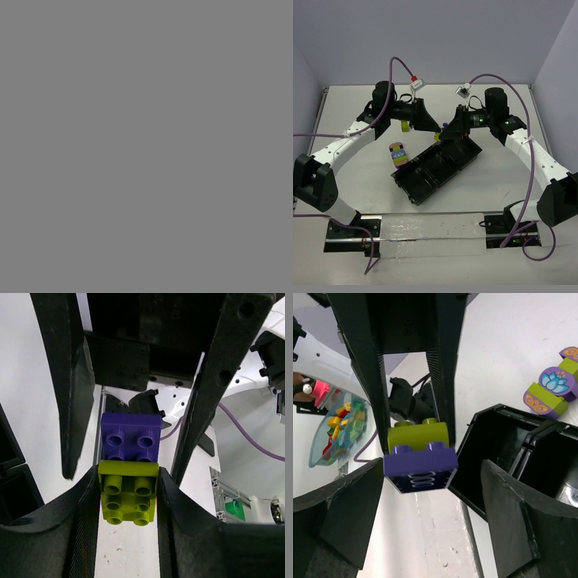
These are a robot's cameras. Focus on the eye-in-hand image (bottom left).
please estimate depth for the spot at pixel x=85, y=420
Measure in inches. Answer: 7.1 in
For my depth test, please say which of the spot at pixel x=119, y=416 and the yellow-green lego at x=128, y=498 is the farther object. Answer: The spot at pixel x=119, y=416
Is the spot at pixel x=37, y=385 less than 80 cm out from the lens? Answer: Yes
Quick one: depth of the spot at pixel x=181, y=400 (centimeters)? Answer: 48.9 cm
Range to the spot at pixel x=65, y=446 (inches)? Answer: 6.2 in
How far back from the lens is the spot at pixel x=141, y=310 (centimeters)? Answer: 14.0 cm
